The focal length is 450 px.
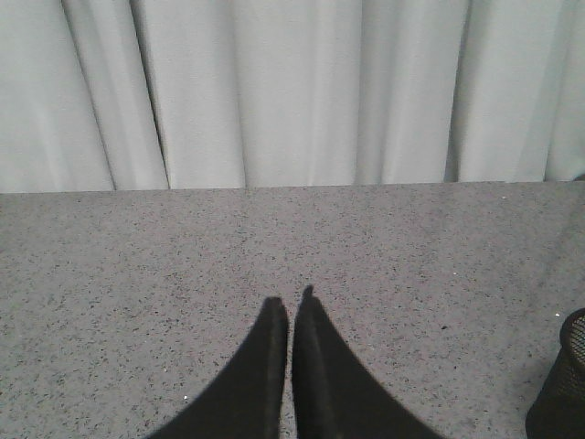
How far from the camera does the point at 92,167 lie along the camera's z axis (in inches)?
23.49

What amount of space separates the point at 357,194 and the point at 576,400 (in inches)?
15.05

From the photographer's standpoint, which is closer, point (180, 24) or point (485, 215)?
point (180, 24)

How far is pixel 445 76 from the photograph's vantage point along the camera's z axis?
58.8 centimetres

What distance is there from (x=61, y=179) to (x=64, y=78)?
0.139 meters

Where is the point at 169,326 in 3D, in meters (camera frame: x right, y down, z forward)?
(-0.114, 0.115, 0.418)

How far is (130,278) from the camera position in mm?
469

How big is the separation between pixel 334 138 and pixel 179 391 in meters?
0.369

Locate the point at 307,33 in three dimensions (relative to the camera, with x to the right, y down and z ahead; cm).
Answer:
(1.8, -20.5, 55.2)

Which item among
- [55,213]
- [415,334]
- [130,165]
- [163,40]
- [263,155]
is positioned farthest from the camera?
[263,155]

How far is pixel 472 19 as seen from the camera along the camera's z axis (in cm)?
58.0

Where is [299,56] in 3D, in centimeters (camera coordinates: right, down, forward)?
(0.8, -18.2, 56.7)

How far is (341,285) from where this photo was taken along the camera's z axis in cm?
46.9

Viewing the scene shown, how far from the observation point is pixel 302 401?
0.092m

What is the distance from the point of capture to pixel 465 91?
2.036ft

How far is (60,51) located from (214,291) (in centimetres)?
32.9

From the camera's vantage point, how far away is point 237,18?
556 mm

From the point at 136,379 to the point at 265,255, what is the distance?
18.7cm

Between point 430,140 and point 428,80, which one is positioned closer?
point 428,80

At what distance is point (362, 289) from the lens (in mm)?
464

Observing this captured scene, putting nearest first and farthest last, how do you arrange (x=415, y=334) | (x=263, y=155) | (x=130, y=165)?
(x=415, y=334), (x=130, y=165), (x=263, y=155)

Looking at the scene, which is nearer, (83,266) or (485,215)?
(83,266)

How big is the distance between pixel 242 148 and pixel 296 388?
54.5cm
